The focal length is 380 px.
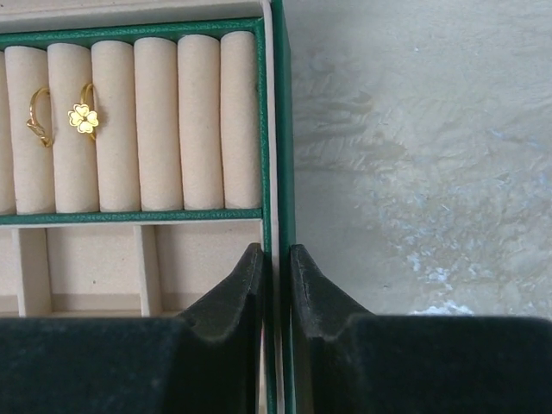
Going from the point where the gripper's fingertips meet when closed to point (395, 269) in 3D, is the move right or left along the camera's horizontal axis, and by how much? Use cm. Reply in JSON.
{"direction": "right", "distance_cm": 5.9}

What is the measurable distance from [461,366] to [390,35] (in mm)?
181

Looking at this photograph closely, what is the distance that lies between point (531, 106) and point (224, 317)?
0.589ft

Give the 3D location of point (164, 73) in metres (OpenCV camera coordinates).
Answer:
(-0.040, -0.047, 0.134)

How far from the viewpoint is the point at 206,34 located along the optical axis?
13.3cm

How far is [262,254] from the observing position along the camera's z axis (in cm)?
13.0

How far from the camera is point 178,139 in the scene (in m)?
0.138

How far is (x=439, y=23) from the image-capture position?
0.177m

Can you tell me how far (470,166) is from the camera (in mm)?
180

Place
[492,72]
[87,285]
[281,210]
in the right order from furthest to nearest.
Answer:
[492,72]
[87,285]
[281,210]

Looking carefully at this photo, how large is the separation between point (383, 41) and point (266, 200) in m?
0.107

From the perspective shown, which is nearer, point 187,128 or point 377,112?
point 187,128

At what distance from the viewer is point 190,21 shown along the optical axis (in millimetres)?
132

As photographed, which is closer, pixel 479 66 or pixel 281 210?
pixel 281 210

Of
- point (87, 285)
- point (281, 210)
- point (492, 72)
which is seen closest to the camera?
point (281, 210)

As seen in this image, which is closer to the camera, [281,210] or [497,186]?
[281,210]

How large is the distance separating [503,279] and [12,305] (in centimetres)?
22.6

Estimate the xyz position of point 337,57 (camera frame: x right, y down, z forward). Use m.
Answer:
(0.030, -0.072, 0.182)

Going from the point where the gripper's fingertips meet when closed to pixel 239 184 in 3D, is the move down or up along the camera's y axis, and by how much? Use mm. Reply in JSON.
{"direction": "up", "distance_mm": 26}

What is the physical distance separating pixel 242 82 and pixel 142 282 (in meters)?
0.082

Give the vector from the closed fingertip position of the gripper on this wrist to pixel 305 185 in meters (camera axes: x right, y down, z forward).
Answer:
(0.014, -0.028, 0.037)

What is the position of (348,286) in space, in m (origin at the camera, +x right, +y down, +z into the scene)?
(0.037, 0.040, 0.189)

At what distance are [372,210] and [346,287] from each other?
41 mm

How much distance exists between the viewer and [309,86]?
184 mm

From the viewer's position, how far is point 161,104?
13.5cm

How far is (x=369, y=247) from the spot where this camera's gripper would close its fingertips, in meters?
0.059

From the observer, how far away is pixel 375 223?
186mm
